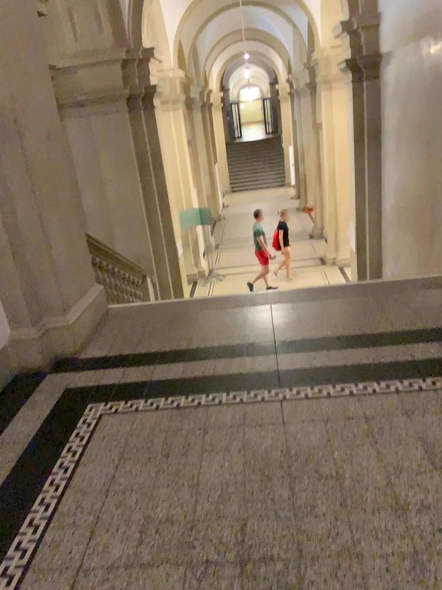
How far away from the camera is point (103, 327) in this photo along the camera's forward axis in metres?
3.94

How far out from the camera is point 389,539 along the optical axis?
5.76 ft

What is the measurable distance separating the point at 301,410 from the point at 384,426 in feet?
1.37

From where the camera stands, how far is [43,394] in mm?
3049

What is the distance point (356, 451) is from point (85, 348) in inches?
86.2

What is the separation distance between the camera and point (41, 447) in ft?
8.32

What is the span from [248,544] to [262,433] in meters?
0.66

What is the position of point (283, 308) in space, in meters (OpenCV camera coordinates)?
(0.50, 0.16, 3.88)

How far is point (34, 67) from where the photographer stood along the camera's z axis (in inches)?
133

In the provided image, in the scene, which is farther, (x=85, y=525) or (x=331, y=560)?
(x=85, y=525)

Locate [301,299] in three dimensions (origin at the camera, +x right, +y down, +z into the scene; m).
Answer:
(0.67, 0.09, 4.00)

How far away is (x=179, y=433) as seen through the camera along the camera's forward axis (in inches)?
98.7

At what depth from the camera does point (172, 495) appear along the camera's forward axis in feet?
6.84

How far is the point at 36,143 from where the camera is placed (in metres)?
3.33

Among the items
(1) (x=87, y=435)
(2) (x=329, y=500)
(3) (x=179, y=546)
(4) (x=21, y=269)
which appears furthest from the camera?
(4) (x=21, y=269)

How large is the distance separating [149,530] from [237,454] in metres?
0.54

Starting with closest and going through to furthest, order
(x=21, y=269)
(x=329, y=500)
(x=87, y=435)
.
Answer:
(x=329, y=500)
(x=87, y=435)
(x=21, y=269)

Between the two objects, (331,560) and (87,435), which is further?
(87,435)

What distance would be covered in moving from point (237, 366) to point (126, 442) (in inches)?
36.5

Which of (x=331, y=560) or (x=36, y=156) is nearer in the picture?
(x=331, y=560)

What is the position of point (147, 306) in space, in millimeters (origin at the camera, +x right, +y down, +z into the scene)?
(-636, 157, 4297)

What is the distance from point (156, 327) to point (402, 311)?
1855 millimetres

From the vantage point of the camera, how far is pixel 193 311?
4059 mm
